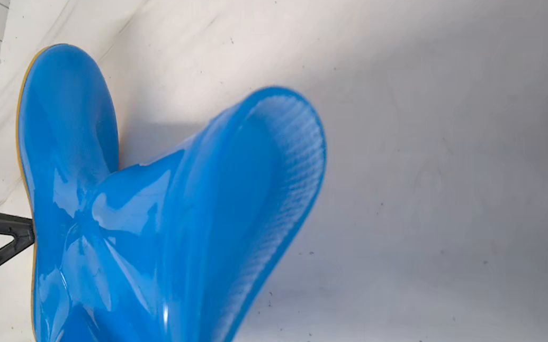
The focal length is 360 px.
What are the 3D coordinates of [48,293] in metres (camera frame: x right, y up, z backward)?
(-0.168, -0.085, -0.230)

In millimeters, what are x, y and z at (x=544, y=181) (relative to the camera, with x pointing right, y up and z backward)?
(101, -6, -168)

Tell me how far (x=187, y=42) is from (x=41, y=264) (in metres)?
0.205

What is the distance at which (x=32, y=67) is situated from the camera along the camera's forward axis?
25.5 cm

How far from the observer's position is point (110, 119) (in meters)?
0.293

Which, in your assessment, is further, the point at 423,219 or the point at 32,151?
the point at 32,151

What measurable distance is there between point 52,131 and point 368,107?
22.8 centimetres

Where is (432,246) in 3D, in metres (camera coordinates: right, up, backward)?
(0.069, -0.033, -0.179)

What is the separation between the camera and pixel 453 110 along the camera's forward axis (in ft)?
0.621

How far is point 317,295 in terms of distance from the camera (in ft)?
0.649

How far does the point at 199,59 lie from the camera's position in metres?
0.285

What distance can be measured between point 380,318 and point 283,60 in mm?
152

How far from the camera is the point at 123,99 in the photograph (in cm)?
32.9

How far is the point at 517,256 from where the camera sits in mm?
165

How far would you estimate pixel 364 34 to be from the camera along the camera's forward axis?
0.721 ft

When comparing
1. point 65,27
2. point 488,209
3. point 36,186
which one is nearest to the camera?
point 488,209

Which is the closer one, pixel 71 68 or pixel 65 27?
pixel 71 68

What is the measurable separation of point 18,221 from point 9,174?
0.272 meters

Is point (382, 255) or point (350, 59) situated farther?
point (350, 59)

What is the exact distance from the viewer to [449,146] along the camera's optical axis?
186 millimetres

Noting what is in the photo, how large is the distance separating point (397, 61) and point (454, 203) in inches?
2.86

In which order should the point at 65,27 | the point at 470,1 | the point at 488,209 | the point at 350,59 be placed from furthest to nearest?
the point at 65,27
the point at 350,59
the point at 470,1
the point at 488,209

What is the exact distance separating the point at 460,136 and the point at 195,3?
218 mm
